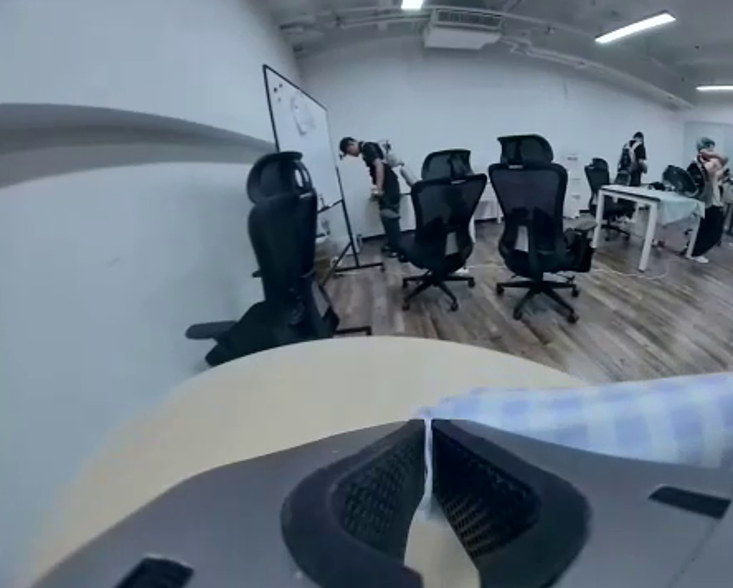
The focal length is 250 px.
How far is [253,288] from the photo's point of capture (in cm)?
172.1

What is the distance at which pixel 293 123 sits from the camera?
1.398 m

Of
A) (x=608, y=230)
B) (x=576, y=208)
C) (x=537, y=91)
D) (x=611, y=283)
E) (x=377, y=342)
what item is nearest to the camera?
(x=377, y=342)

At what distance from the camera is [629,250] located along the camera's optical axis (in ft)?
6.208

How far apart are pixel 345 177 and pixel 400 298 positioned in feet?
7.682

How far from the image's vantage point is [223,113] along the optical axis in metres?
1.281

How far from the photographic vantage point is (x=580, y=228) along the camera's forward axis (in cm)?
112.1

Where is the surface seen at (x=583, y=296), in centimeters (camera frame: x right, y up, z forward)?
(165.3, -1.3, 146.1)

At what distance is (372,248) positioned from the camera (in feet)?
11.498

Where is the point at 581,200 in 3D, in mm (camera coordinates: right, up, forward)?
(3597, 1680, 3119)

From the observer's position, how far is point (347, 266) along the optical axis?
2.935m

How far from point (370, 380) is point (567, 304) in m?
1.624

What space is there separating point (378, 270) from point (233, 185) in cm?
163.0

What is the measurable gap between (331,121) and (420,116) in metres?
1.286

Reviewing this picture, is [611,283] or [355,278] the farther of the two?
[355,278]

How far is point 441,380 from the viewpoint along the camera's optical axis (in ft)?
1.034

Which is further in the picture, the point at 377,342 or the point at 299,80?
the point at 299,80

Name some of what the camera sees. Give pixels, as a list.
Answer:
- pants [623, 413]
